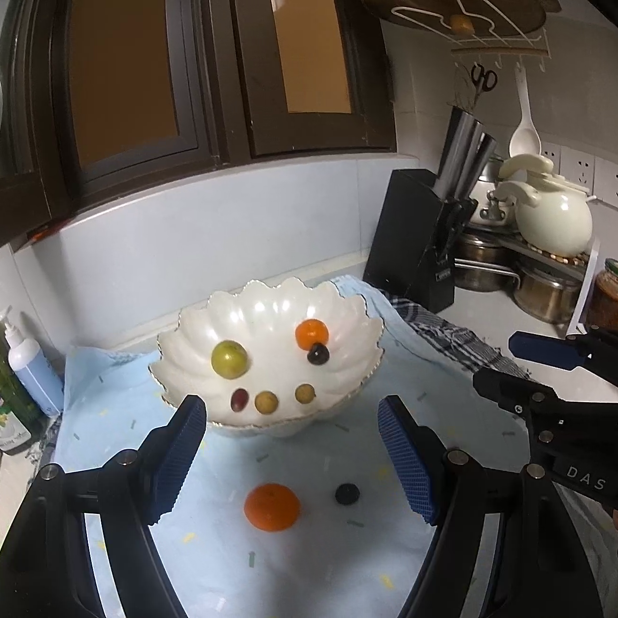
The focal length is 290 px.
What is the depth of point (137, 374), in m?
0.392
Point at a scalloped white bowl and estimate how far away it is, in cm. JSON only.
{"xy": [262, 316], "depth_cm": 45.3}
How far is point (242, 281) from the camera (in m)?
0.475
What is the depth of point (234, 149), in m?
0.425
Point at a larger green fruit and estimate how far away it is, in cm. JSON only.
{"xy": [227, 357], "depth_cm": 35.0}
